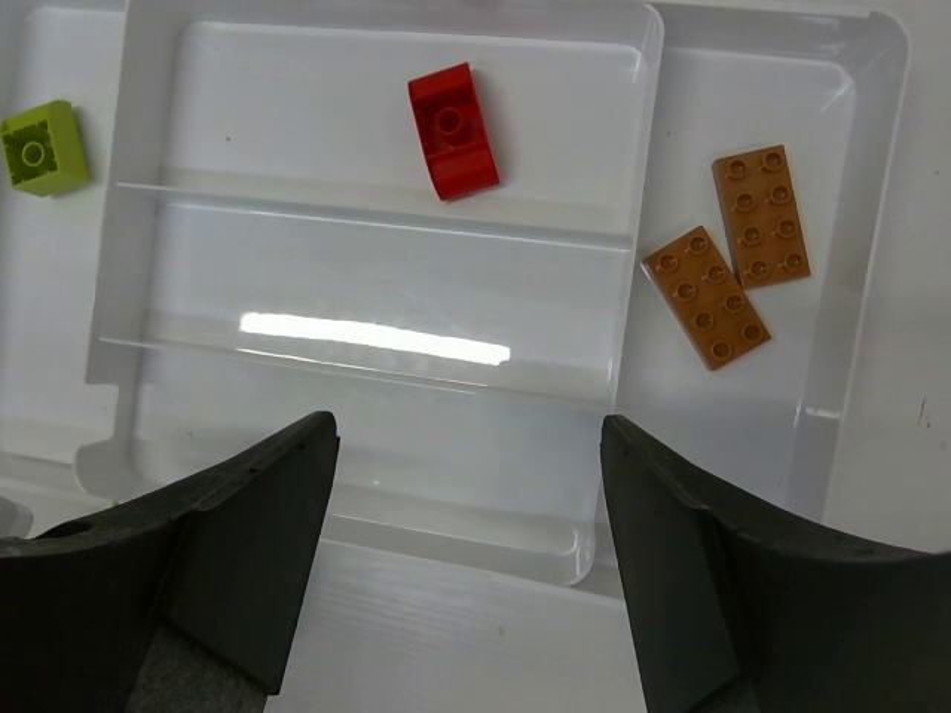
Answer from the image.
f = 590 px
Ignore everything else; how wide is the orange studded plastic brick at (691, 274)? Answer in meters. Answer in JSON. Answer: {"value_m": 0.032}
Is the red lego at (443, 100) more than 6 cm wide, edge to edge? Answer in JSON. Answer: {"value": false}
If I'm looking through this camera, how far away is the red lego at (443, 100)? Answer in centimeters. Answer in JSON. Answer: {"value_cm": 28.1}
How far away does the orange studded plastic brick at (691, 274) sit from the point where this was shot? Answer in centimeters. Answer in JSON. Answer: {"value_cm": 27.6}
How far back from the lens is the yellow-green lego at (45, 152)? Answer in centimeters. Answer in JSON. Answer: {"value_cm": 31.2}
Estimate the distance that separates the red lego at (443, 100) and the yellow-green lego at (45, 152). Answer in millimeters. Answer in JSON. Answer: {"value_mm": 221}
